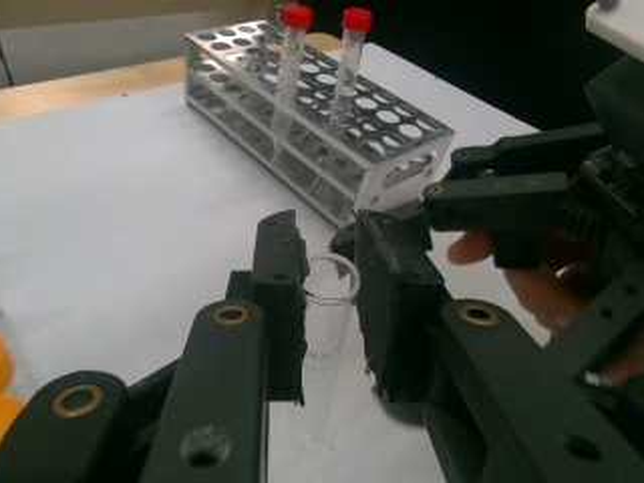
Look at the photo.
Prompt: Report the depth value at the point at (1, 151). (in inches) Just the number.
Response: 13.5

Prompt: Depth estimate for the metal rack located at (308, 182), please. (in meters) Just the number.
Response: 0.359

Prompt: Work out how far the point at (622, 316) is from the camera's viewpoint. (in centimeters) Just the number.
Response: 12.4

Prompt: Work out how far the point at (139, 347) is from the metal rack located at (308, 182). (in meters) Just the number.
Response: 0.184

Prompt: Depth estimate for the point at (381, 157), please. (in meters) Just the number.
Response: 0.309

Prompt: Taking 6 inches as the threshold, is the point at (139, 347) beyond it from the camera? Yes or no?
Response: yes

